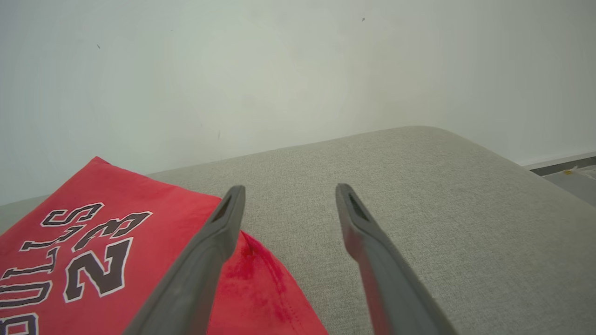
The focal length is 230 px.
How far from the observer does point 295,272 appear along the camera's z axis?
0.195 m

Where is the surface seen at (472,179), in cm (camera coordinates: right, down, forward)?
(21.1, -0.7, 27.3)

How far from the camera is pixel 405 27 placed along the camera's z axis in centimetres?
49.1

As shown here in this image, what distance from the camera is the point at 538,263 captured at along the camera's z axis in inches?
6.81

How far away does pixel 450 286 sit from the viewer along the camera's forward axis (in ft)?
0.559

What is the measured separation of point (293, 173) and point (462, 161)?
0.236 m

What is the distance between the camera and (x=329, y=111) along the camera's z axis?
22.19 inches

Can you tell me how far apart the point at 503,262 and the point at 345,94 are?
0.466m

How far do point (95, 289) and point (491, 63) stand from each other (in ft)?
2.704

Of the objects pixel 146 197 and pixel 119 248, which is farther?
pixel 146 197

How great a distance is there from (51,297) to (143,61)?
0.482 m

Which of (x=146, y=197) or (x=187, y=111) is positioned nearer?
(x=146, y=197)

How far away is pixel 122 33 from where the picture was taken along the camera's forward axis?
1.484ft

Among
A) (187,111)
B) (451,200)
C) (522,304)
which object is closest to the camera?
(522,304)

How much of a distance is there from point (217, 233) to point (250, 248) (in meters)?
0.129

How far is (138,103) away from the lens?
518 mm

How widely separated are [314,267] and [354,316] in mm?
50

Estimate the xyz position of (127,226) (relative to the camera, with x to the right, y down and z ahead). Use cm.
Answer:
(-16.8, 4.1, 21.8)

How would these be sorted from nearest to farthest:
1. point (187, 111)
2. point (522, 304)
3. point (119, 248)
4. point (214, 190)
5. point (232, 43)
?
point (522, 304)
point (119, 248)
point (214, 190)
point (232, 43)
point (187, 111)

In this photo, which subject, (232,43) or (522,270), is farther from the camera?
(232,43)

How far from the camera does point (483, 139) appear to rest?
0.629m

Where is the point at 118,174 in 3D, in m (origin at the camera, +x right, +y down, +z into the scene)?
(-0.231, -0.013, 0.286)

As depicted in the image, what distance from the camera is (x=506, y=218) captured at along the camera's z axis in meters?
0.216
